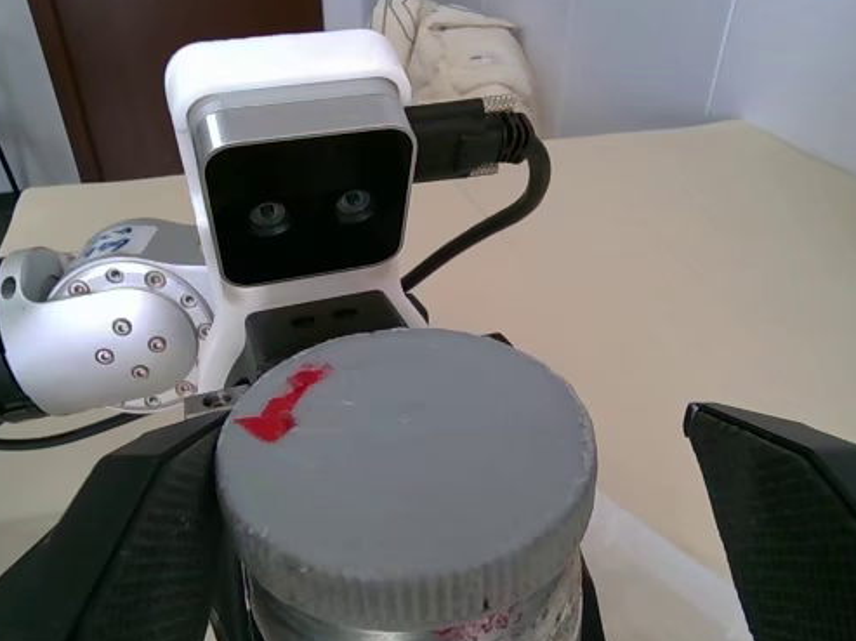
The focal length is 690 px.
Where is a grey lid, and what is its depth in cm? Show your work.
Position in the image: (419, 495)
Edges: (217, 479), (594, 479)
Size in the image = 594 - 217 = 377 px
Physical size ≈ 4.4 cm
Depth = focal length * physical size / size in the image = 690 * 4.4 / 377 = 8.1 cm
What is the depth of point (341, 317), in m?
0.165
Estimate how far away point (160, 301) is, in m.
0.215
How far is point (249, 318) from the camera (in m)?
0.167
